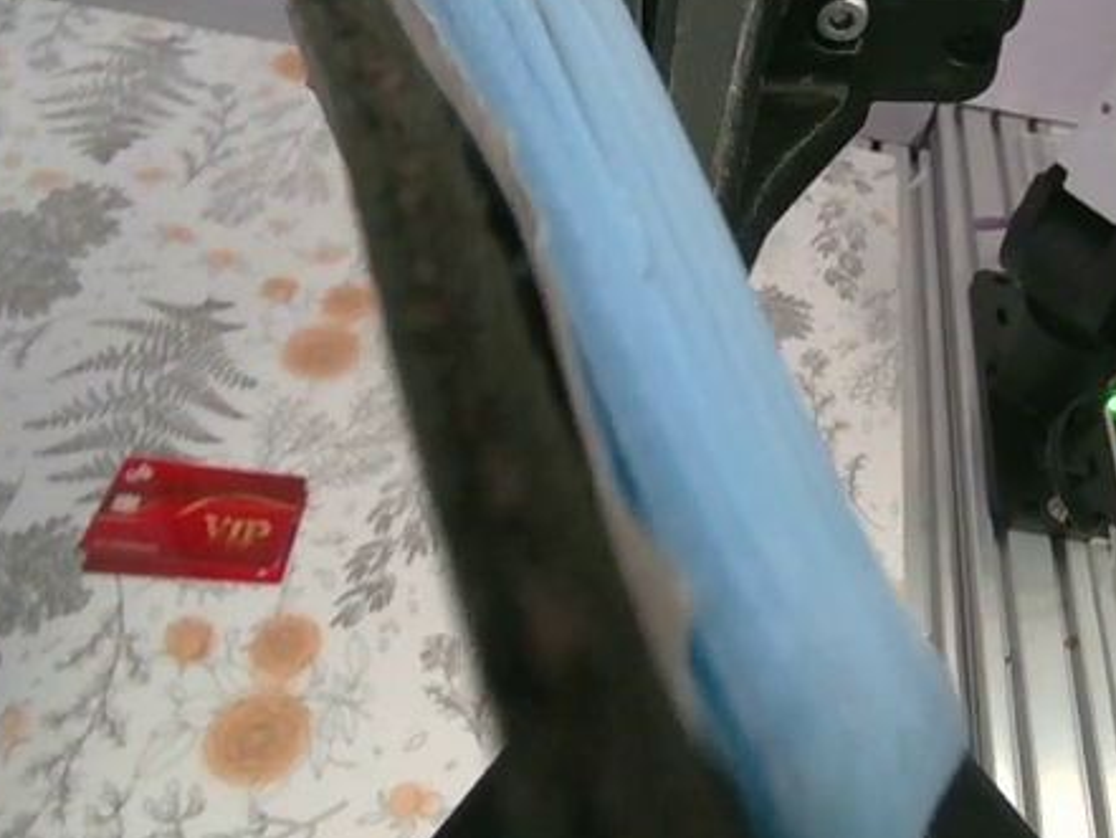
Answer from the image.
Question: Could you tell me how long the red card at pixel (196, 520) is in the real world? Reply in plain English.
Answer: It comes to about 88 millimeters.

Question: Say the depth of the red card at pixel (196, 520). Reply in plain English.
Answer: Roughly 497 millimeters from the viewpoint.

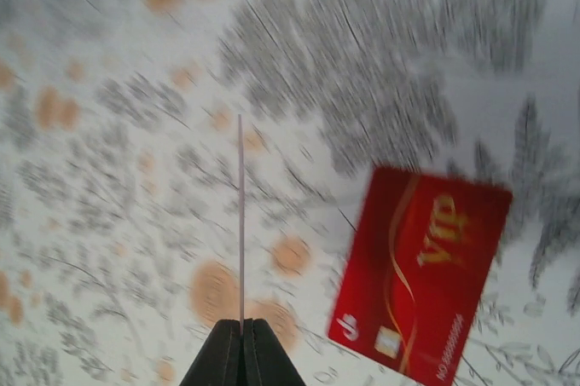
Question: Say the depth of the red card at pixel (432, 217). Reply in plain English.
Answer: Roughly 150 millimeters from the viewpoint.

